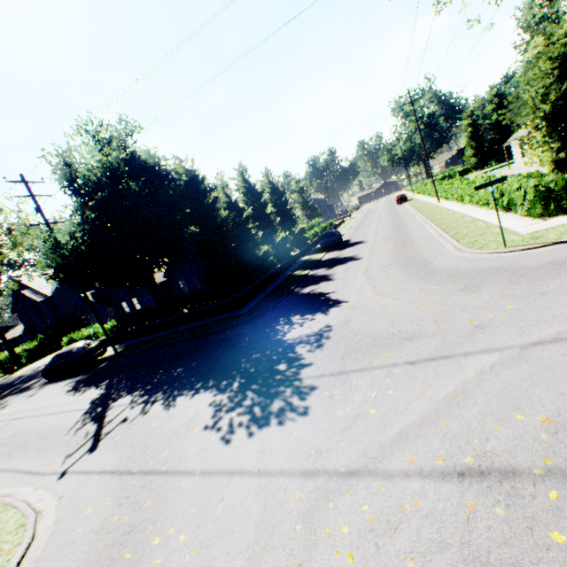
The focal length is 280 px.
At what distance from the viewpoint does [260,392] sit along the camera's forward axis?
7.35 meters

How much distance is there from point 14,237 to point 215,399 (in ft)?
124

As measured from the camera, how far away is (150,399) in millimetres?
9727

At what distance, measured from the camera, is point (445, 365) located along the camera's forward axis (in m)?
5.68

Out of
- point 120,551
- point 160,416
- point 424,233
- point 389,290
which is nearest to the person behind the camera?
point 120,551

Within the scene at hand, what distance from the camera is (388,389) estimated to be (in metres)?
5.64

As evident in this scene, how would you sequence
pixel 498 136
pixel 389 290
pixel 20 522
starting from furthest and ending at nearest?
pixel 498 136, pixel 389 290, pixel 20 522

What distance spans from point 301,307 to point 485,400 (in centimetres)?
899

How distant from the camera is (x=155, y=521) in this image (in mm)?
4719

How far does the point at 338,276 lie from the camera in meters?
16.3

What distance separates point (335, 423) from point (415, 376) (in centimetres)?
187

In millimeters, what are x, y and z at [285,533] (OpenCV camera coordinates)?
(29, 3293, 3730)

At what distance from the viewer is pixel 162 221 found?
2231 cm

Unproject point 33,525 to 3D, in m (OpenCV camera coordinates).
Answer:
(-4.99, 4.83, 5.65)

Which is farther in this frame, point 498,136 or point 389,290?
point 498,136

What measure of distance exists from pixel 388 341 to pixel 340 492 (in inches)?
164

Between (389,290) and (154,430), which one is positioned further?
(389,290)

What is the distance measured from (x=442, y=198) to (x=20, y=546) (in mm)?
39366

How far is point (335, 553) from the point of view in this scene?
10.9 ft

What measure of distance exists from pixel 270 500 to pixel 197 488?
1605mm

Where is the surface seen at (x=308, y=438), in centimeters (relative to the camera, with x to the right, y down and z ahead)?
(46, 284, 518)

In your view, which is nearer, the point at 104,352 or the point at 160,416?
the point at 160,416

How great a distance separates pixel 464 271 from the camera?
9922 millimetres
